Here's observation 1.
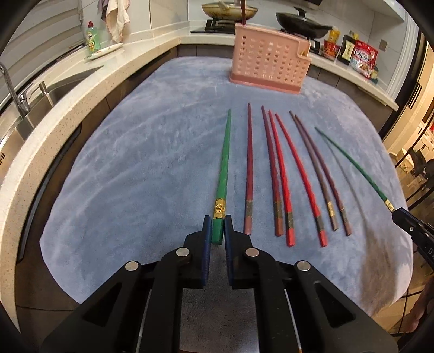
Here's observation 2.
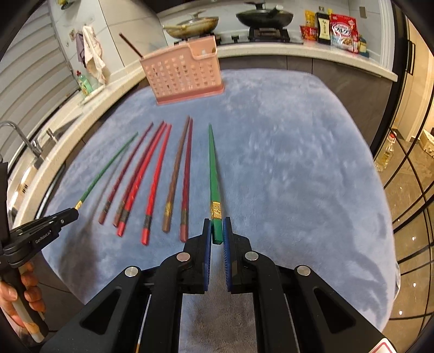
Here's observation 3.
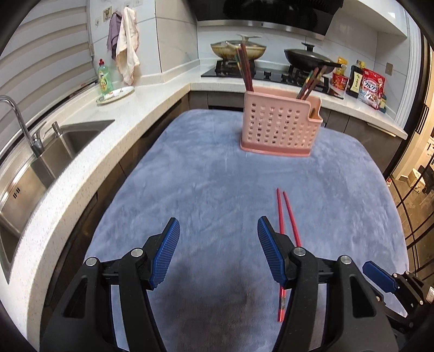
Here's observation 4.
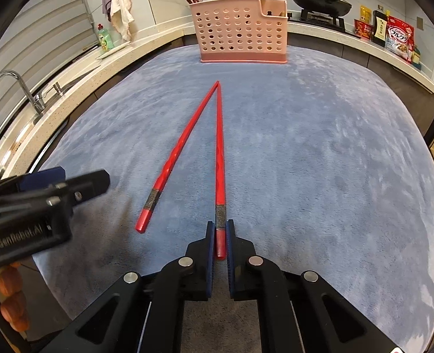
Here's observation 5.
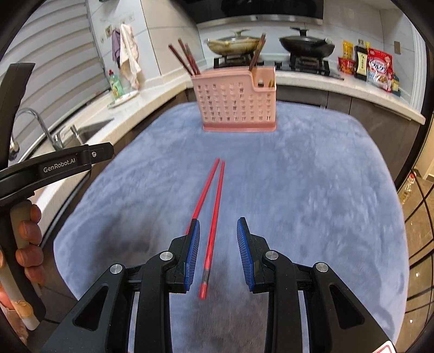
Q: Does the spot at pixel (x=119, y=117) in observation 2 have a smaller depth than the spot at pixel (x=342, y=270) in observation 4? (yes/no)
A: No
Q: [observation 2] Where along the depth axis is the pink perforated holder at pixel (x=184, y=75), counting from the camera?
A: ~0.335 meters
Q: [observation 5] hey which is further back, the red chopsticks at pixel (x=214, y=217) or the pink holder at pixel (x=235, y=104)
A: The pink holder
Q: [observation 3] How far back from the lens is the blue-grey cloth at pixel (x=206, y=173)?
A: ~0.339 meters
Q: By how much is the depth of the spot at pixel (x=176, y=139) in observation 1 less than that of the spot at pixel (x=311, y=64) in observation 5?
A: 0.415 meters
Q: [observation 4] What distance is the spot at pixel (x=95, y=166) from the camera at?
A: ~0.188 meters
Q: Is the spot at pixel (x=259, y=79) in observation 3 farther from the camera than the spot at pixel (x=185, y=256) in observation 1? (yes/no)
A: Yes
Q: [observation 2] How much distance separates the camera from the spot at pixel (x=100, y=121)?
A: ~0.488 meters
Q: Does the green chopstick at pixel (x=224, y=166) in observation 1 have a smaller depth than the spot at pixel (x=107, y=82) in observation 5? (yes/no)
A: Yes
